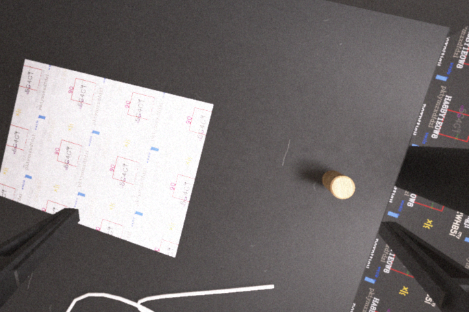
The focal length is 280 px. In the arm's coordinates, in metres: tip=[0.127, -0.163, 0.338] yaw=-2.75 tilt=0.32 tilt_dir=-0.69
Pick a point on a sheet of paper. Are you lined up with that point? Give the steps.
Sheet of paper: pixel (104, 153)
Spot straight below the gripper: (260, 161)
Offset right in the image ≈ -0.219 m
Offset up in the image ≈ -0.001 m
Image right, in the arm's axes = (cos(yaw), sin(yaw)) = (cos(-2.75), sin(-2.75)) = (-0.924, -0.382)
Image up, in the arm's axes = (-sin(yaw), cos(yaw)) = (0.382, -0.924)
Move = offset right × image right + offset up × image up = -0.219 × (-0.924, -0.382) + (-0.001) × (0.382, -0.924) = (0.202, 0.085) m
New position = tip + move = (0.127, -0.163) + (0.202, 0.085) = (0.329, -0.078) m
Length of the move = √(0.202² + 0.085²) = 0.219 m
Lined up (within 0.02 m)? 0.219 ≥ 0.02, so no
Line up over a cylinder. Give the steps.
Cylinder: pixel (338, 184)
Spot straight below the gripper: (260, 161)
Offset right in the image ≈ 0.082 m
Offset up in the image ≈ -0.016 m
Image right, in the arm's axes = (cos(yaw), sin(yaw)) = (cos(-2.75), sin(-2.75)) = (-0.924, -0.382)
Image up, in the arm's axes = (-sin(yaw), cos(yaw)) = (0.382, -0.924)
Move = offset right × image right + offset up × image up = 0.082 × (-0.924, -0.382) + (-0.016) × (0.382, -0.924) = (-0.082, -0.017) m
New position = tip + move = (0.127, -0.163) + (-0.082, -0.017) = (0.045, -0.180) m
Length of the move = √((-0.082)² + (-0.017)²) = 0.084 m
Lined up before the move (within 0.02 m)? 0.084 ≥ 0.02, so no
